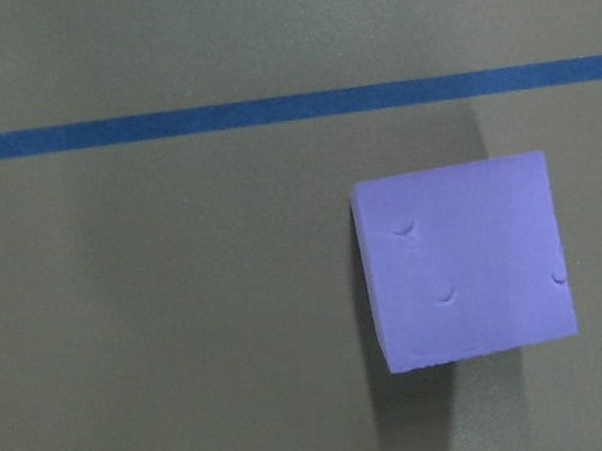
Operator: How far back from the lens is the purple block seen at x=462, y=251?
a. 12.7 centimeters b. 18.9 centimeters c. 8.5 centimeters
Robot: b. 18.9 centimeters
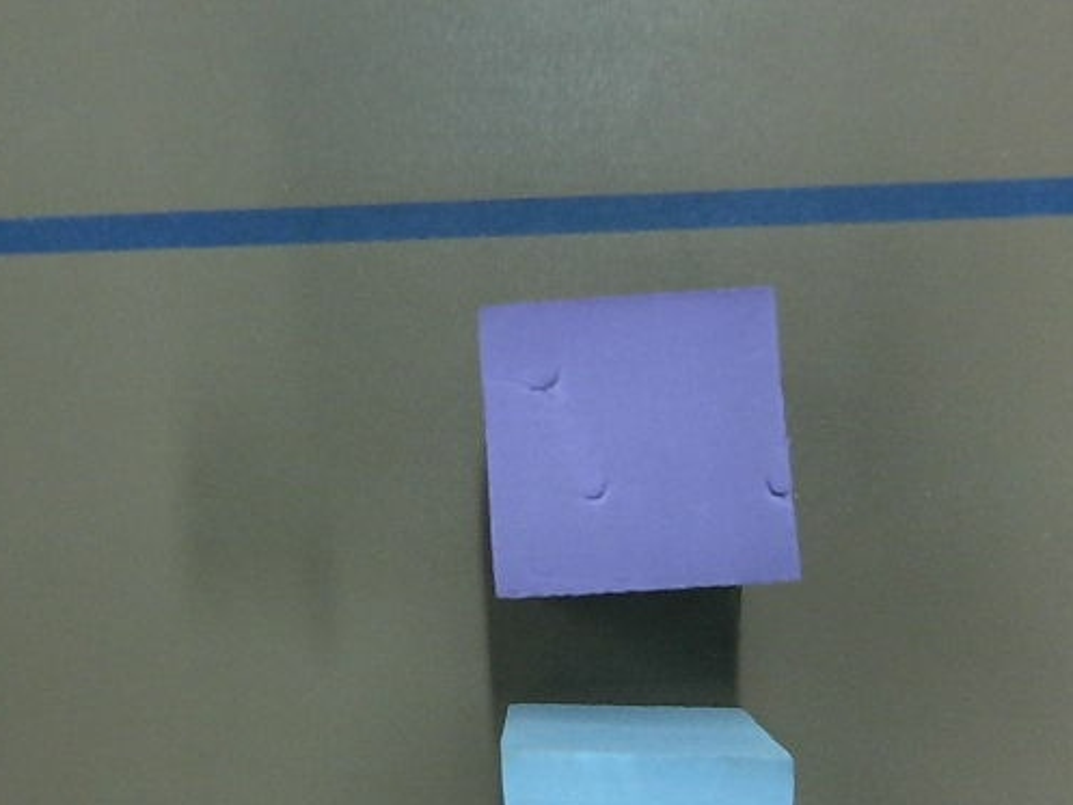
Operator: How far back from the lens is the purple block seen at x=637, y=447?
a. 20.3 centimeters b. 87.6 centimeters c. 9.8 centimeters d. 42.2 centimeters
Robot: a. 20.3 centimeters
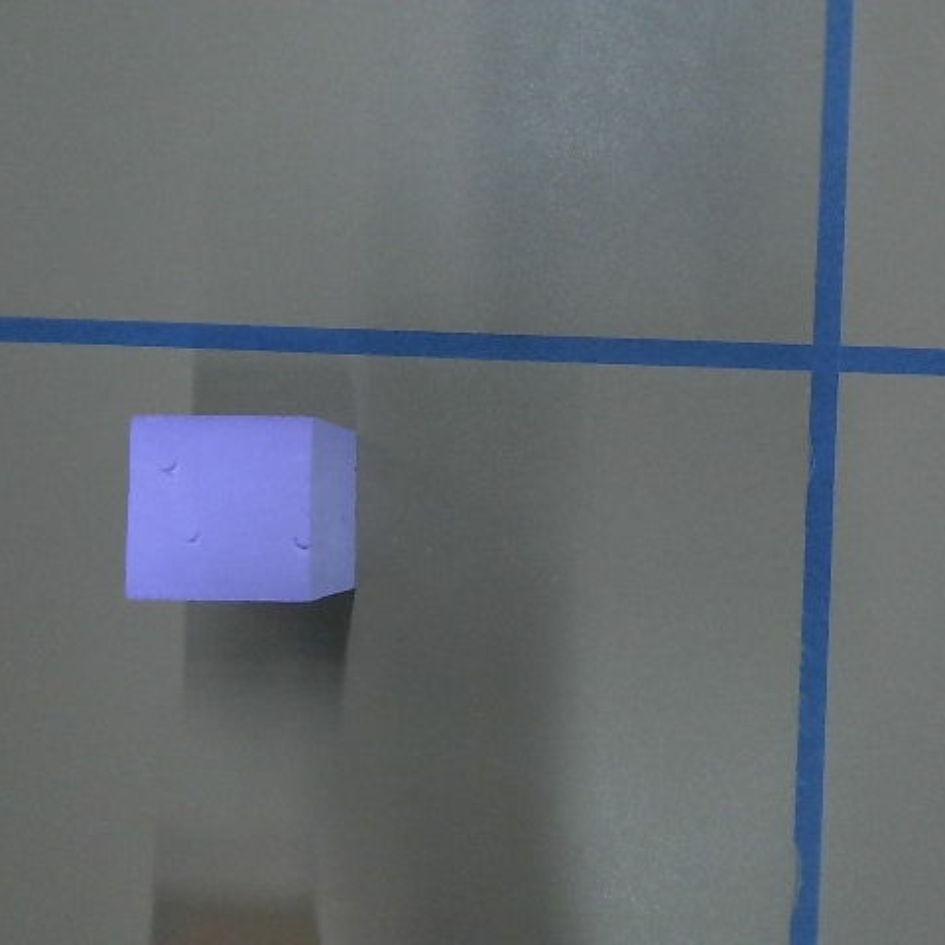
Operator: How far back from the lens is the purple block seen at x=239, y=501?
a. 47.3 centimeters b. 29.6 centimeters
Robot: b. 29.6 centimeters
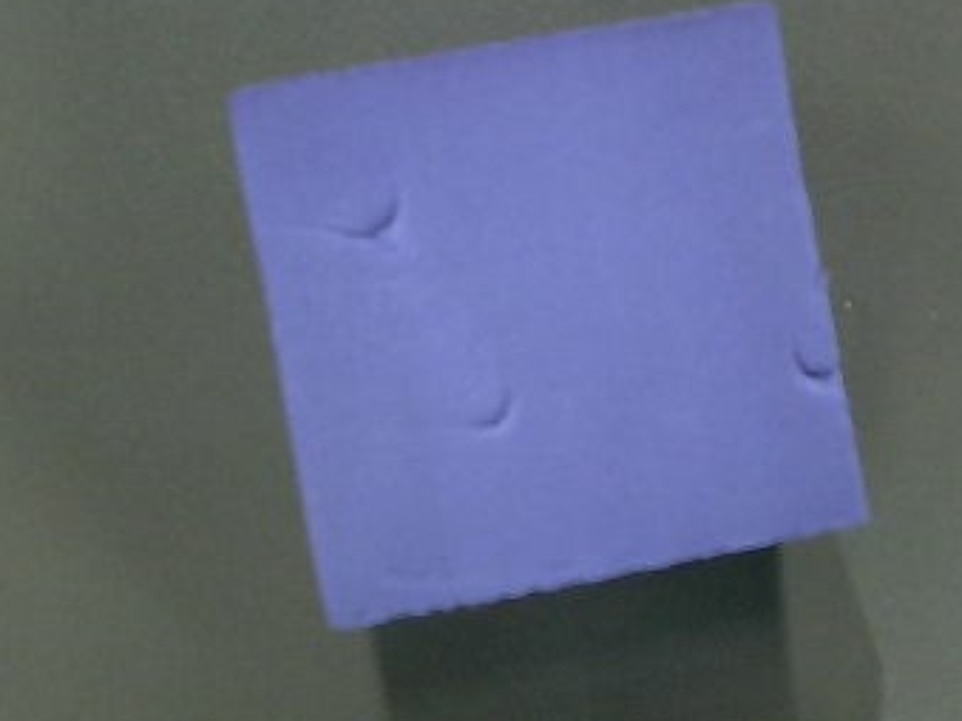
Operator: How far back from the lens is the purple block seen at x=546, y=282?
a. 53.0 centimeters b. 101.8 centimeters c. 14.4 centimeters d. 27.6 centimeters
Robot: c. 14.4 centimeters
